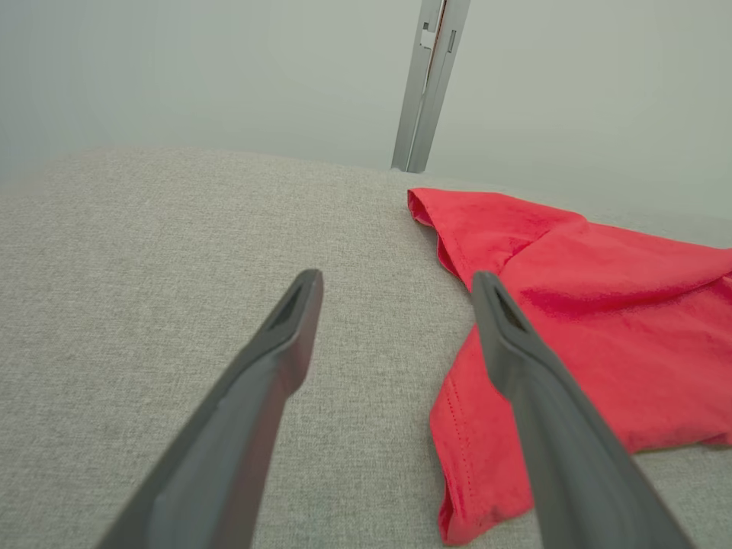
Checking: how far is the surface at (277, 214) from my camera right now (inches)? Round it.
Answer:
13 inches
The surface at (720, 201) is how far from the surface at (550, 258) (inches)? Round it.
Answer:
36 inches
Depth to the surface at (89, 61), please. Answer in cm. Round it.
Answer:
61 centimeters
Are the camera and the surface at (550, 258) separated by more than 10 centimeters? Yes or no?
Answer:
Yes
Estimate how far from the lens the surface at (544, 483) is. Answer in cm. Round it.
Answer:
6 centimeters
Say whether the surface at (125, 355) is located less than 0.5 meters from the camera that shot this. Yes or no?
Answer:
Yes
